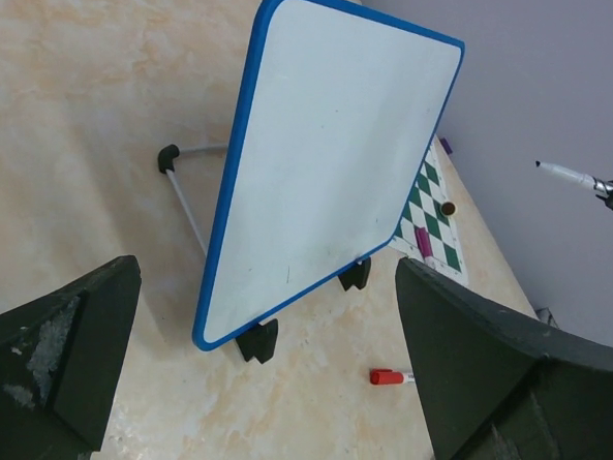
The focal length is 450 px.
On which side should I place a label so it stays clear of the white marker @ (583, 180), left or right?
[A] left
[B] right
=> A
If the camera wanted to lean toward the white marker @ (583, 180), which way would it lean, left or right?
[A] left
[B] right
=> B
